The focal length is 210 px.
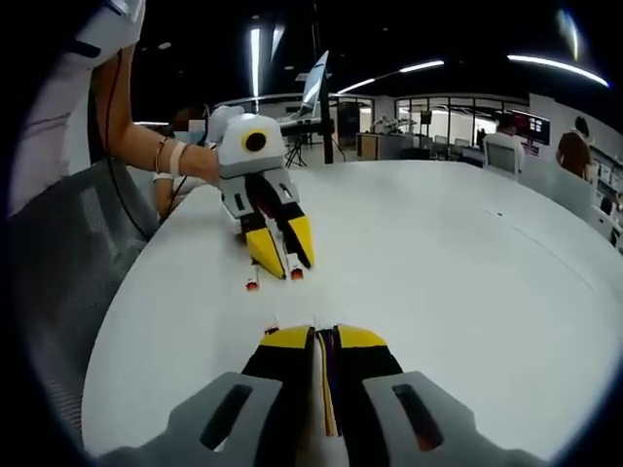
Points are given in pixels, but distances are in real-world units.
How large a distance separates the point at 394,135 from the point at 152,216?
505.5 centimetres

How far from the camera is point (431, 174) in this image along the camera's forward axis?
0.508 meters

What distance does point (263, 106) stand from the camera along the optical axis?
4.965 meters

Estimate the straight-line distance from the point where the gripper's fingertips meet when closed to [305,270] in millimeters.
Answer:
63

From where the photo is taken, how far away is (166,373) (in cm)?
8.5

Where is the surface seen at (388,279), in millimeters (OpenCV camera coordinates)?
(59, 36, 163)

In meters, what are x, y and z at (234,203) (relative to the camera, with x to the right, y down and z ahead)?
(-0.088, -0.034, 0.199)

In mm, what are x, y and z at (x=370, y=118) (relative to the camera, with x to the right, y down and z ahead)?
(1552, -3550, 5309)

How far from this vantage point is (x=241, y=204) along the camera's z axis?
20.0 cm

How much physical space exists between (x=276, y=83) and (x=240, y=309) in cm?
603.7

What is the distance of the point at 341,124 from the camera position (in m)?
5.058

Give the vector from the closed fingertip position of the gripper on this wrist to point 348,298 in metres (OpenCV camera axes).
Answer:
(0.011, -0.009, 0.021)

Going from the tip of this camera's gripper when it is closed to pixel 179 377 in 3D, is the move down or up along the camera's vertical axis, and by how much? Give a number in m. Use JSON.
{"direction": "down", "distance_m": 0.035}

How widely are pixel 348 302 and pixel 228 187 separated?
0.171 m

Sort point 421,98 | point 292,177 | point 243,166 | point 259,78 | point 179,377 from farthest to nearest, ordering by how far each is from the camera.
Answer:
point 421,98, point 259,78, point 292,177, point 243,166, point 179,377

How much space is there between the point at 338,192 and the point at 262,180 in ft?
0.599

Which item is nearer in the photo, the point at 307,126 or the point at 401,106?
the point at 307,126

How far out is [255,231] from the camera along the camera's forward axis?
18.2 cm

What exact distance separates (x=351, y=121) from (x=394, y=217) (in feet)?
19.091

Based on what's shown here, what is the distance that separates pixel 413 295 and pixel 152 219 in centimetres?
41.9

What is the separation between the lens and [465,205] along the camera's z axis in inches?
11.94

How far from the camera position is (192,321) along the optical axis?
0.128 meters

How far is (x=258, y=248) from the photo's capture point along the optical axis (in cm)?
17.4

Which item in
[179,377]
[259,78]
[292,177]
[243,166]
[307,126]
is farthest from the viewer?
[259,78]

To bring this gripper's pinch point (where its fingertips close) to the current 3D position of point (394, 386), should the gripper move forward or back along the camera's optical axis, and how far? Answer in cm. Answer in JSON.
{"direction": "back", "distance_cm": 7.7}

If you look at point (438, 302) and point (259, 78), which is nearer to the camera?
point (438, 302)

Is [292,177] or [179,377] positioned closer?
[179,377]
